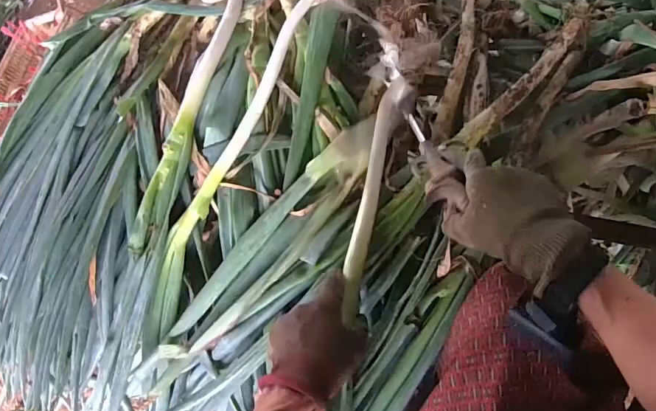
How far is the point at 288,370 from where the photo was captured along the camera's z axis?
1.258 ft

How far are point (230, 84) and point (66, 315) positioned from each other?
0.48 metres

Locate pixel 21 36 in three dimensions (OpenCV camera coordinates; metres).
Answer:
(-1.095, -0.585, 1.263)

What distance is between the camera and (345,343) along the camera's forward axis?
0.40 metres

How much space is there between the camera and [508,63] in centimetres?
64.8

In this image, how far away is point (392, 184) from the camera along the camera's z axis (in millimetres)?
537

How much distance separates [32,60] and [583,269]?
169.0cm

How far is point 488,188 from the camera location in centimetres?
39.7

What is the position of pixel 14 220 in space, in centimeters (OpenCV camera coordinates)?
(-56.2, 3.2, 67.5)

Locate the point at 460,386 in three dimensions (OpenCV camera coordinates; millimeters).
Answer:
(122, 170, 388)

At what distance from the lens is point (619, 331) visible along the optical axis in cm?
28.1

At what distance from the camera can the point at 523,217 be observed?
13.54 inches

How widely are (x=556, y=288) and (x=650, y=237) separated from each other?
0.35 m

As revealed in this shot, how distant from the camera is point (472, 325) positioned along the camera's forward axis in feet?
1.33

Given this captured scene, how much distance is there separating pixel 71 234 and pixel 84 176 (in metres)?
0.09

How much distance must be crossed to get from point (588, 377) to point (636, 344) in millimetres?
121

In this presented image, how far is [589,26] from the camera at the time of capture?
0.53 m

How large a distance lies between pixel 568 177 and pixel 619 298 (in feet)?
1.20
